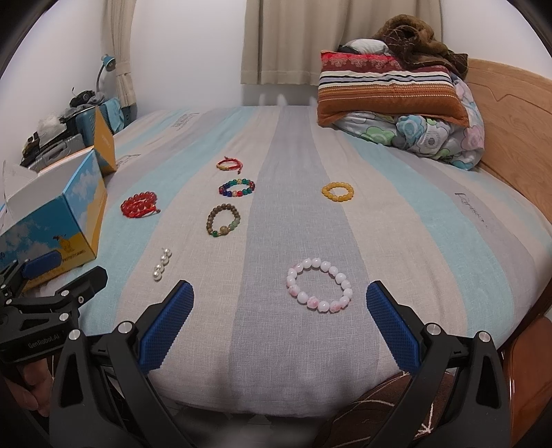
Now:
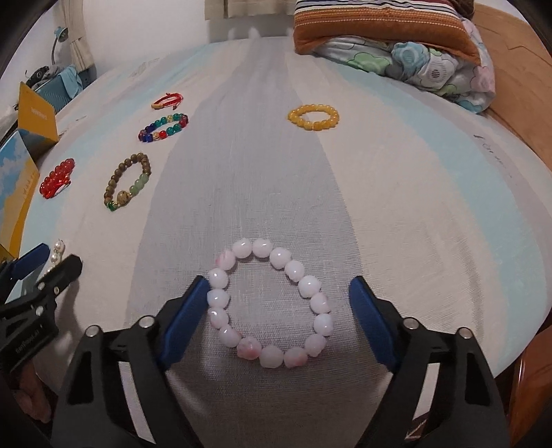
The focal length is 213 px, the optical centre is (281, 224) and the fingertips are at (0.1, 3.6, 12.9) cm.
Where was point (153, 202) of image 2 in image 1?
[248, 235]
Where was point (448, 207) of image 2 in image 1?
[420, 245]
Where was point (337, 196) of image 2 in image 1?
[353, 240]
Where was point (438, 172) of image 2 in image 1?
[417, 225]
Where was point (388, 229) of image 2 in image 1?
[381, 256]
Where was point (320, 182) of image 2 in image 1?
[344, 232]
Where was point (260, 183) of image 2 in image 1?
[312, 231]
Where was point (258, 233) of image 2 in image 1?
[314, 255]
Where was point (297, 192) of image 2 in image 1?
[332, 237]
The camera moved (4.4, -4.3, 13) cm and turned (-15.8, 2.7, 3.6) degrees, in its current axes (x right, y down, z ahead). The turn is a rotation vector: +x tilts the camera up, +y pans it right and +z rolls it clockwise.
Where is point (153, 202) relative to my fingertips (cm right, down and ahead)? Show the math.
Same point in image 1: (248, 235)
Lens distortion: too large to triangulate
Depth: about 14.9 cm
Right of the camera: about -10.4 cm
Down from the camera: about -1.8 cm
Offset = (right, down, depth) - fingertips = (-10.4, -1.8, 14.9) - (0.1, 3.6, 12.9) = (-10.5, -5.4, 2.0) cm
Would closing now pinch that exact spot? no
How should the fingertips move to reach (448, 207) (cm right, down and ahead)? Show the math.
Same point in image 1: (420, 245)
Lens distortion: too large to triangulate
Depth: about 15.2 cm
Right of the camera: about 15.5 cm
Down from the camera: about -1.6 cm
Offset = (right, down, depth) - fingertips = (15.5, -1.6, 15.2) - (0.1, 3.6, 12.9) = (15.4, -5.2, 2.3) cm
Would closing now pinch that exact spot? no
